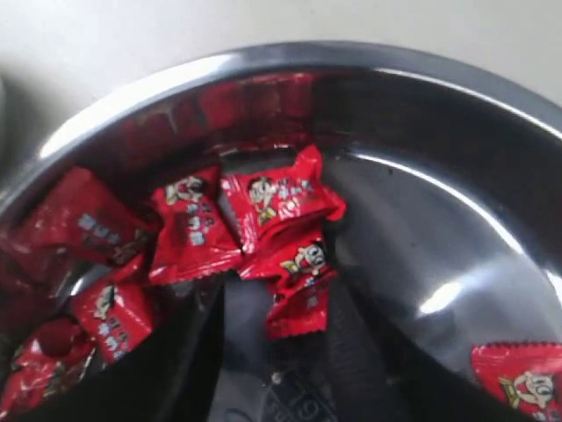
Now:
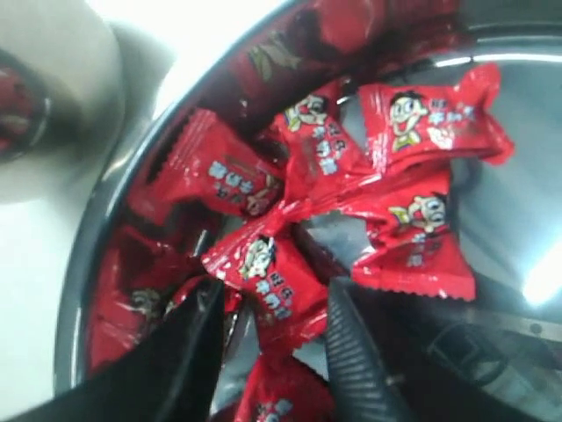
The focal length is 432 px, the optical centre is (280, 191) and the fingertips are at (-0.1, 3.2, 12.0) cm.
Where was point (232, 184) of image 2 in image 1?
[100, 235]
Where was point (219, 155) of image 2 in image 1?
[91, 208]
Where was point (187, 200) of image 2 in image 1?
[52, 245]
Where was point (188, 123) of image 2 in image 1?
[62, 179]
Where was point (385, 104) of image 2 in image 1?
[244, 189]
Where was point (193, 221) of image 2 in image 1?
[57, 265]
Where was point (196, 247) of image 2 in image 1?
[57, 290]
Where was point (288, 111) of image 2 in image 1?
[168, 187]
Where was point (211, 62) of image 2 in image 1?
[93, 129]
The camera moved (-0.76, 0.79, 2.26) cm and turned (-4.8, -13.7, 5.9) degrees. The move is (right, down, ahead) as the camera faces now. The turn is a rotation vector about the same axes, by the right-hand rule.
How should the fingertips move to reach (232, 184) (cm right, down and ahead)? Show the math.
Match in image 1: (100, 235)
Lens distortion: small
Without the rotation = (100, 235) rotated by (4.8, 13.7, -5.9) degrees = (216, 209)
Parallax in y = 209 - 184 = 25 px
Pixels from centre = 209 - 191 = 18 px
Depth = (focal length * move down - pixels from centre * move ahead) / parallax = (432 * 0.79 - 18 * 2.26) / 25 = (341.28 - 40.68) / 25 = 300.6 / 25 = 12.0 cm
Right of the camera = (x - centre x) * depth / focal length = (232 - 280) * 12.0 / 432 = -1.3 cm
Down from the camera = (y - centre y) * depth / focal length = (184 - 191) * 12.0 / 432 = -0.2 cm
From the fingertips = (right, down, depth) - fingertips = (-1.3, -0.2, 12.0) - (-0.1, 3.2, 12.0) = (-1.2, -3.4, 0.0) cm
Between the fingers? no
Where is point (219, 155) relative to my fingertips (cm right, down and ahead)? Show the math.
Match in image 1: (91, 208)
Lens distortion: small
Without the rotation = (91, 208) rotated by (4.8, 13.7, -5.9) degrees = (205, 185)
Parallax in y = 185 - 155 = 30 px
Pixels from centre = 185 - 191 = -6 px
Depth = (focal length * move down - pixels from centre * move ahead) / parallax = (432 * 0.79 - (-6) * 2.26) / 30 = (341.28 - (-13.56)) / 30 = 354.84 / 30 = 11.8 cm
Right of the camera = (x - centre x) * depth / focal length = (219 - 280) * 11.8 / 432 = -1.7 cm
Down from the camera = (y - centre y) * depth / focal length = (155 - 191) * 11.8 / 432 = -1.0 cm
From the fingertips = (right, down, depth) - fingertips = (-1.7, -1.0, 11.8) - (-0.1, 3.2, 12.0) = (-1.6, -4.2, -0.2) cm
Between the fingers? no
